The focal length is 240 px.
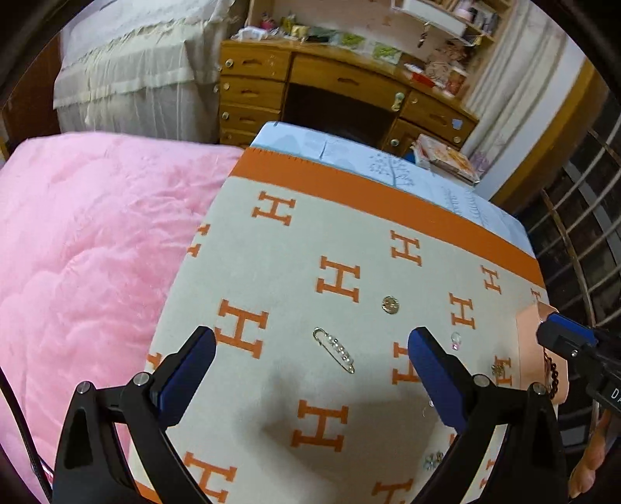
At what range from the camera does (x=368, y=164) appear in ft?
1.23

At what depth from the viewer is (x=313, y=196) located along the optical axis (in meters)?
0.30

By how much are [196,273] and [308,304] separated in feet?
0.38

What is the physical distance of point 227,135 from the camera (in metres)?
1.09

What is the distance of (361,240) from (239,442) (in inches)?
9.94

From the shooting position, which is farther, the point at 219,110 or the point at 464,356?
the point at 219,110

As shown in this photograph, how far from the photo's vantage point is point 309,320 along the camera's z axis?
222 millimetres

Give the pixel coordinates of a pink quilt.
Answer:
(78, 252)

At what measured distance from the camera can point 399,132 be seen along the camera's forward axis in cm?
90.4

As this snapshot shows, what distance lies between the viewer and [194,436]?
0.479 feet

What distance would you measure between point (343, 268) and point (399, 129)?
37.26 inches

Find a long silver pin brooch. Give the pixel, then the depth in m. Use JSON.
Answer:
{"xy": [335, 350], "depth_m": 0.211}

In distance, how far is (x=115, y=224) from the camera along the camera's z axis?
364 millimetres

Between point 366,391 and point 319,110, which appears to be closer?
point 366,391

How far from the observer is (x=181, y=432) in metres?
0.14

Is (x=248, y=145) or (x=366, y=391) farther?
(x=248, y=145)

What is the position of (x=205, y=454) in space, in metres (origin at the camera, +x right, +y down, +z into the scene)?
(-0.088, 0.164, 0.139)

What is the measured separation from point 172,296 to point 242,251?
0.286 ft

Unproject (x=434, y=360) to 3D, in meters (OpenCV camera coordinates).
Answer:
(0.051, 0.040, 0.081)

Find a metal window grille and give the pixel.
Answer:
(582, 240)
